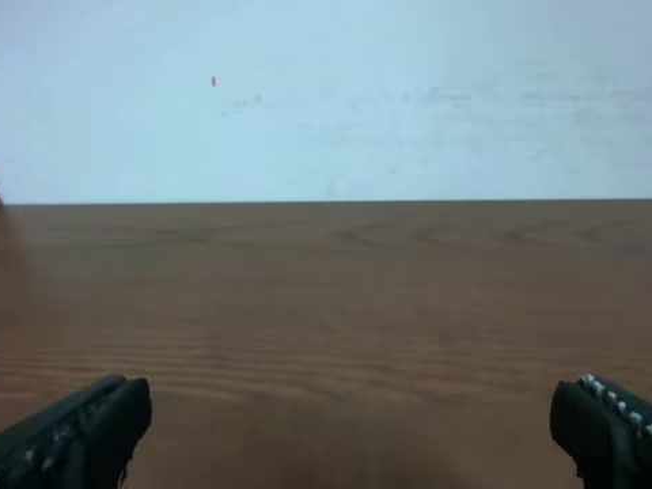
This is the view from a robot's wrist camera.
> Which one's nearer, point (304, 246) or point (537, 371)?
Point (537, 371)
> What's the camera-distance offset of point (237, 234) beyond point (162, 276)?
7.4 cm
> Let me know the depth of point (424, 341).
37.3 cm
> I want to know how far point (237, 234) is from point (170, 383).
23.9 cm
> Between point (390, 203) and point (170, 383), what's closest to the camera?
Point (170, 383)
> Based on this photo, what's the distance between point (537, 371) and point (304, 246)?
28.6 cm
